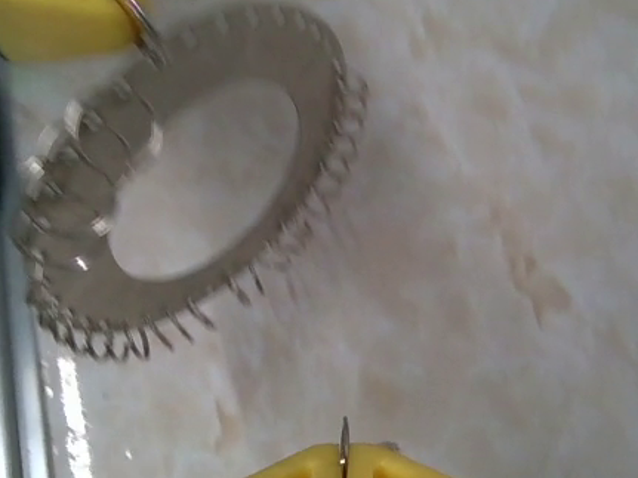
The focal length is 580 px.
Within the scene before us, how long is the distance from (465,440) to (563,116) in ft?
0.777

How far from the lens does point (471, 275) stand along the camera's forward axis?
338mm

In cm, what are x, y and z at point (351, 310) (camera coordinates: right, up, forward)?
(1.9, -4.0, 32.7)

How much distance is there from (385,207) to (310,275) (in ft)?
0.217

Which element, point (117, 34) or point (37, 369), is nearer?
point (117, 34)

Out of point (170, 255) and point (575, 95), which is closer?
point (170, 255)

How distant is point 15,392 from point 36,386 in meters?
0.011

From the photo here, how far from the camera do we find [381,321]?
32.4 cm

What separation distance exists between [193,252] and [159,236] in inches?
0.94

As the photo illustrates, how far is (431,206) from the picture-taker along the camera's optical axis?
36.2cm

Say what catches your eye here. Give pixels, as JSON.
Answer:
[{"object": "keyring", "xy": [314, 117]}]

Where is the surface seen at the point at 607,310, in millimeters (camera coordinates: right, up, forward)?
(166, -41, 326)

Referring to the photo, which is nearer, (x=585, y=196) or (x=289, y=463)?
(x=289, y=463)

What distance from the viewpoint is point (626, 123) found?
1.298 ft

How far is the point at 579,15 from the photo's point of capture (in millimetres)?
452

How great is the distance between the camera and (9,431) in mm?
295

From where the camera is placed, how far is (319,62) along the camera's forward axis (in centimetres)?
19.9

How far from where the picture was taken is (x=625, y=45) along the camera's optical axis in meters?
0.434
